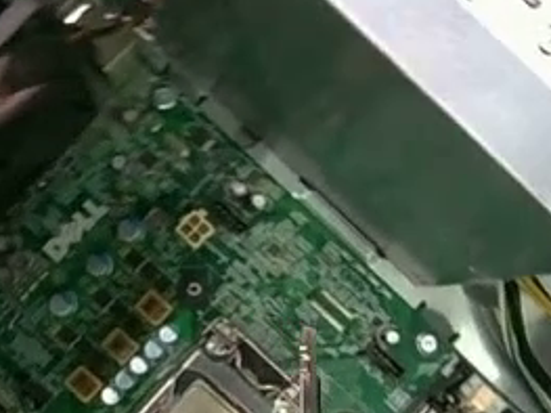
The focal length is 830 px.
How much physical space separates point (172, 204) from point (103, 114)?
0.042 meters

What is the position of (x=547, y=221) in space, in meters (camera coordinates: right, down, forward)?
(0.057, 0.003, 0.175)

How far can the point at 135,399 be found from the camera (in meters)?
0.294

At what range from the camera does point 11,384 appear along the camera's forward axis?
292mm

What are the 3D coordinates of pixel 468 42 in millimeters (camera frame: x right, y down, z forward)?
(39, -33, 173)

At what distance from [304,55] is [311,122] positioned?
0.145 ft

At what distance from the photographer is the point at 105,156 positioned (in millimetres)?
305

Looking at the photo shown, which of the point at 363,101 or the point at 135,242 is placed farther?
the point at 135,242

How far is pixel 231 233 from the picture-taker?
30.6 cm

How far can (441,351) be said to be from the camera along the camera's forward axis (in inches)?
12.10

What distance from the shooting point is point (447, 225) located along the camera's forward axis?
0.231 metres

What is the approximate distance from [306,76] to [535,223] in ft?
0.234

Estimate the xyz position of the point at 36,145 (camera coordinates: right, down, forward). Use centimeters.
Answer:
(-7.0, -1.7, 24.4)

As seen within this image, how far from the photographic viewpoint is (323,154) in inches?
10.57

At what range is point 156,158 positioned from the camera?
307 mm

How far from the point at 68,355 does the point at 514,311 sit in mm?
162

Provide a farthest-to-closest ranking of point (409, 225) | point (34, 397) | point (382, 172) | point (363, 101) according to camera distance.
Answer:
point (34, 397) → point (409, 225) → point (382, 172) → point (363, 101)

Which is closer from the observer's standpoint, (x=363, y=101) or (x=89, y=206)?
(x=363, y=101)

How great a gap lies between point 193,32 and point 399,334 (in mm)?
131

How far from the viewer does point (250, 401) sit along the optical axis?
293 millimetres

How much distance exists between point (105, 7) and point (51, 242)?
8.6 cm

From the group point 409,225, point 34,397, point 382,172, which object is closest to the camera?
point 382,172
